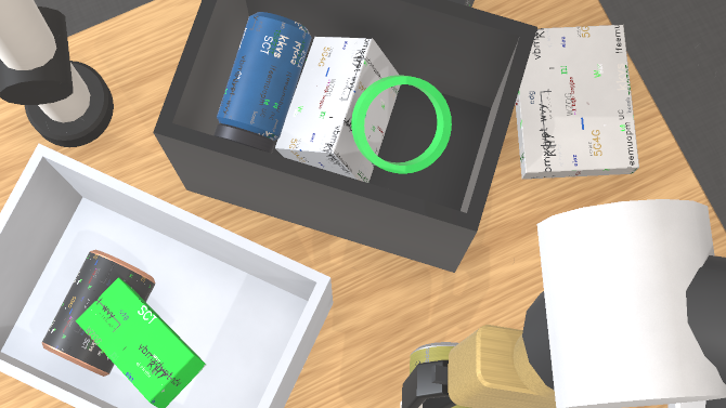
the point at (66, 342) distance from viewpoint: 113.0 centimetres
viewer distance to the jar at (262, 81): 107.4 centimetres
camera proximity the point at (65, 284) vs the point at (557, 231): the point at (557, 231)
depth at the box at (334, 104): 109.7 centimetres
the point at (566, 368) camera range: 68.9 centimetres
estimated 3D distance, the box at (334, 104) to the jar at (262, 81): 7.2 centimetres
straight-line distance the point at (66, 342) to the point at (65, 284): 10.3 centimetres
